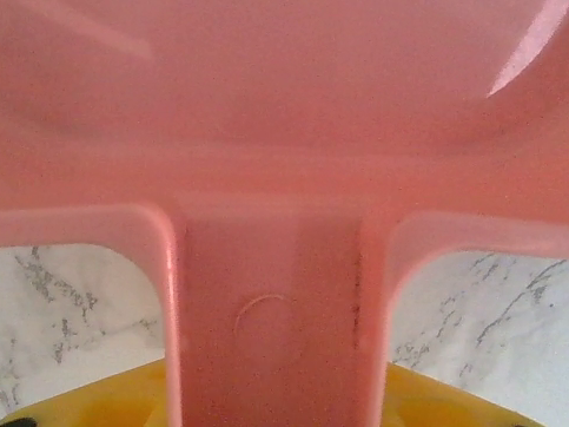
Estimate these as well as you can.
Let me know the depth of pixel (121, 33). (Unit: meters) -> 0.080 m
What's the distance to pixel (336, 362) from the camera position? (Unit: meters) -> 0.061 m
Give the depth of pixel (24, 80) relative to the camera. (Unit: meters) -> 0.081 m
Along the viewing direction, how far away is the glossy pink plastic dustpan at (270, 92)? (Unit: meters) -> 0.085 m
Looking at this photo, what's the depth of pixel (124, 295)? (Unit: meters) -> 0.098 m
